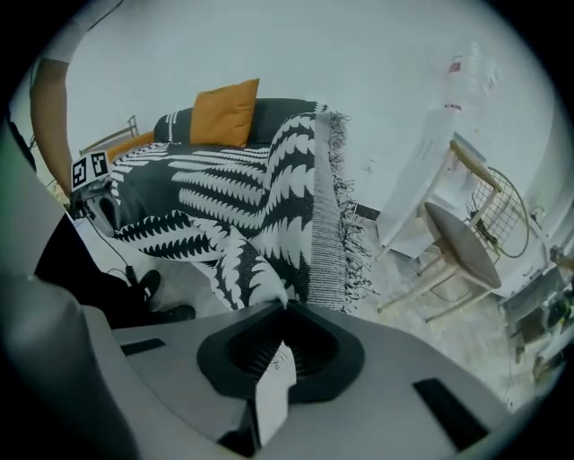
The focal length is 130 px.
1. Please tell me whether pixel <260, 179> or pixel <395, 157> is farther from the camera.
Pixel <395, 157> is more distant.
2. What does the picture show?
A gripper's view of a room with a sofa draped in a fringed throw, a wooden chair to the right, and a person standing at the left.
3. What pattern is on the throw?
It has a jagged, leaf-like black and white pattern.
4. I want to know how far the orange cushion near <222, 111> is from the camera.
I'd estimate 67 cm.
